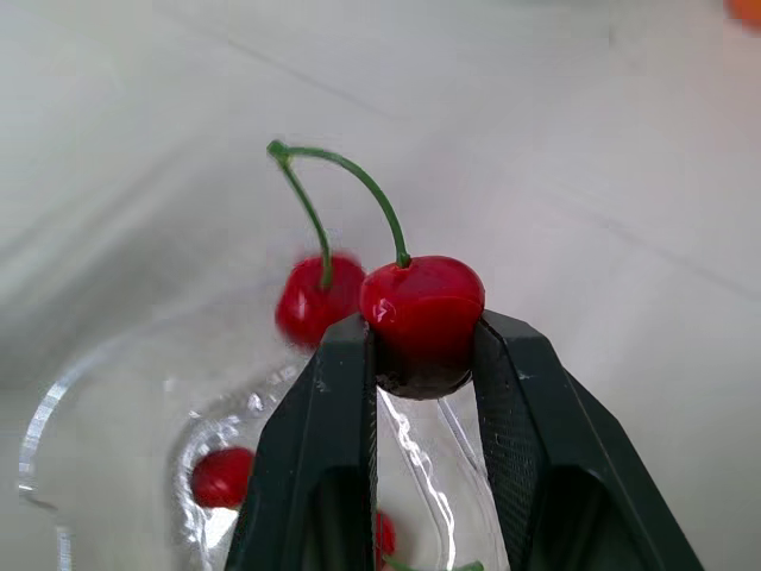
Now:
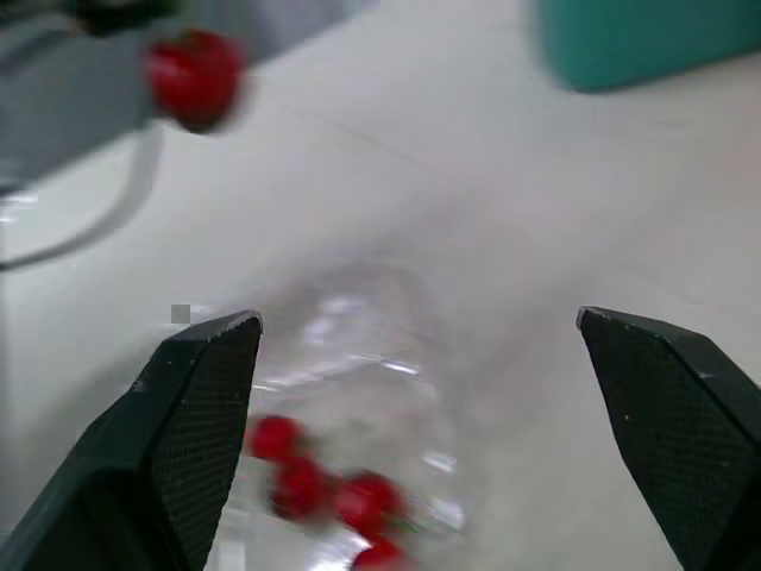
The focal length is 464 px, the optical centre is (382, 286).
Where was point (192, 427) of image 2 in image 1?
on the gripper
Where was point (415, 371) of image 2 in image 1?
hidden
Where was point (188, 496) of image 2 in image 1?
on the gripper
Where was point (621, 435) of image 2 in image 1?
on the gripper
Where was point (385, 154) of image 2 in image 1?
[278, 81]
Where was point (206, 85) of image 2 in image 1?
moved
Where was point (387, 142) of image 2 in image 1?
[277, 64]
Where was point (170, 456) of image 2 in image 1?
on the gripper
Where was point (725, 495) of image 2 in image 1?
on the gripper
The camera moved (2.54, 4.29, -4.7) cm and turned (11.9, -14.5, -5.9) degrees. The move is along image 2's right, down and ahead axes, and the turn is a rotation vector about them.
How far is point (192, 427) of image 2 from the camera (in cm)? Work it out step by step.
In image 1: it moves with the camera, so can't triangulate
Estimated depth ≈ 6.5 cm
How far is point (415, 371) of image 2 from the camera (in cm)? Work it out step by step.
In image 1: hidden, so can't triangulate
Estimated depth ≈ 27.3 cm
